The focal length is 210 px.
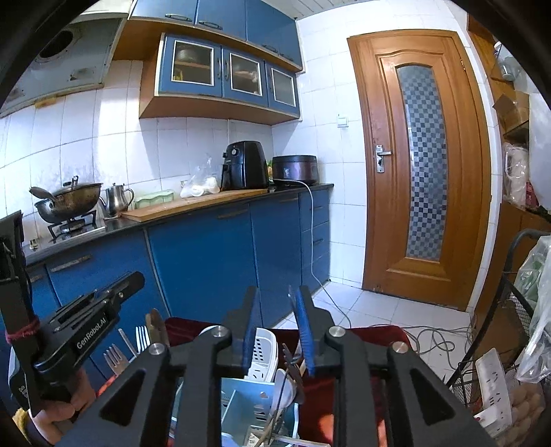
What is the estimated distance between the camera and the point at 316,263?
4.844ft

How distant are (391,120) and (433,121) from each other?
28.2 cm

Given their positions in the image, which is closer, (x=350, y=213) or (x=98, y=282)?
(x=98, y=282)

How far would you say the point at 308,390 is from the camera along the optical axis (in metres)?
0.27

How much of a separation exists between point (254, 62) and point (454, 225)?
161.8 centimetres

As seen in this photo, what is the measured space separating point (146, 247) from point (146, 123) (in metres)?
0.80

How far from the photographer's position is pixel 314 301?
1.45 metres

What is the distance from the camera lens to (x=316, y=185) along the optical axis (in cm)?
141.1

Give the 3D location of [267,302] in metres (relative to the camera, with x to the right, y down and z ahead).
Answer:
(-0.047, 0.344, 1.120)

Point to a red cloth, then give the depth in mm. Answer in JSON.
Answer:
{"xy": [321, 396], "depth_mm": 255}

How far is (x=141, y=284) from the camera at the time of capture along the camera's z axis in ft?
0.59

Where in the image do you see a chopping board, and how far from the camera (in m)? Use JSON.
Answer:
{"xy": [193, 206], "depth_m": 0.689}

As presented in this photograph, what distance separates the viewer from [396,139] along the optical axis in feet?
3.42

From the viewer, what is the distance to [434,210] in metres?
1.03

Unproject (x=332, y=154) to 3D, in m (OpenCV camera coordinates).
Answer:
(0.399, -0.603, 1.388)

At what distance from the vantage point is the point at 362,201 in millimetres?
1349

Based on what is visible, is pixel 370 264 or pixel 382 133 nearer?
pixel 382 133

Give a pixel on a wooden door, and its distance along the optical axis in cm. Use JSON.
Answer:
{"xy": [420, 165], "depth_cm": 100.4}

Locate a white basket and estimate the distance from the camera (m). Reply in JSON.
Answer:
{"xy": [263, 347], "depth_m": 0.318}

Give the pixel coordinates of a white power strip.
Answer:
(492, 389)

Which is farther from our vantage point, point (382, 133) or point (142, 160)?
point (382, 133)

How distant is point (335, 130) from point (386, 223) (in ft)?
2.42

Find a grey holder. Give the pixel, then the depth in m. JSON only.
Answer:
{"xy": [248, 395], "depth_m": 0.173}
